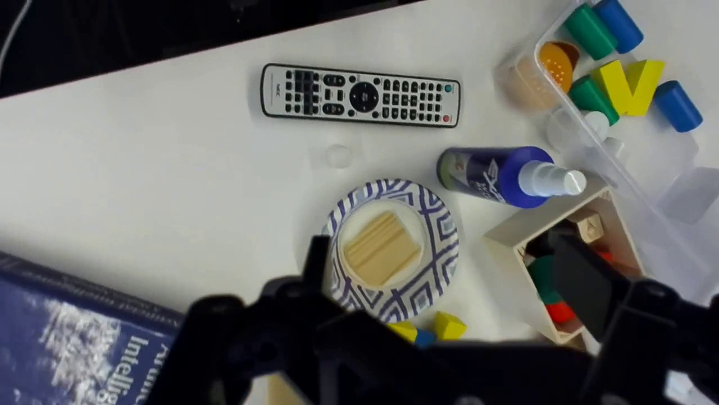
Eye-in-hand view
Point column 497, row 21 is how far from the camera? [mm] 466
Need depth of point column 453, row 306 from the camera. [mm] 496
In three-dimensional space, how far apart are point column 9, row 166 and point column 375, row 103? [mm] 346
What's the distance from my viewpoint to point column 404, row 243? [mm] 459
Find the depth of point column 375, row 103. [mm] 424
